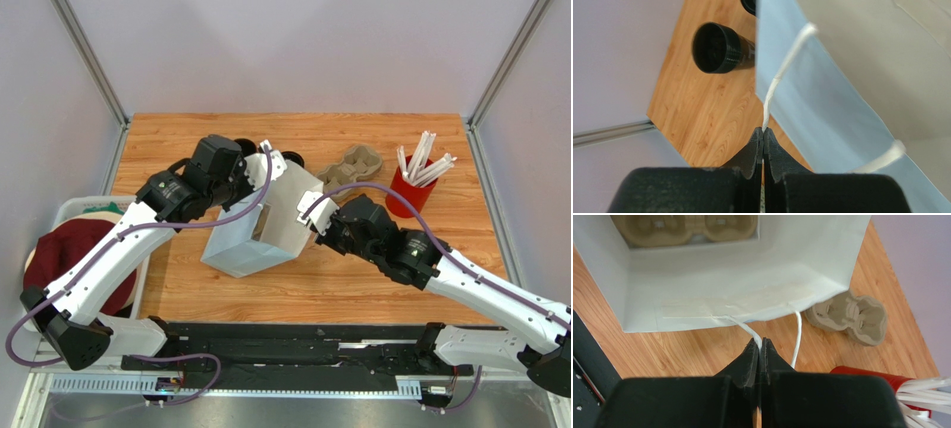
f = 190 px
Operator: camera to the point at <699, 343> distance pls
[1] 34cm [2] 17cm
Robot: 1
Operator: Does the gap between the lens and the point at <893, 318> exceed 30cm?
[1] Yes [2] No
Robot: 1
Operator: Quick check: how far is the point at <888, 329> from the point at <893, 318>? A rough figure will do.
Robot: 4cm.
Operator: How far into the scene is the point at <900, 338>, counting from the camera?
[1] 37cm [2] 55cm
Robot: 2
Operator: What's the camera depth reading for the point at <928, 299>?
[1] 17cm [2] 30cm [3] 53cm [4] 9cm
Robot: 3
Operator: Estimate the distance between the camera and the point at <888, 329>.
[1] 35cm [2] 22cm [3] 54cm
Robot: 3
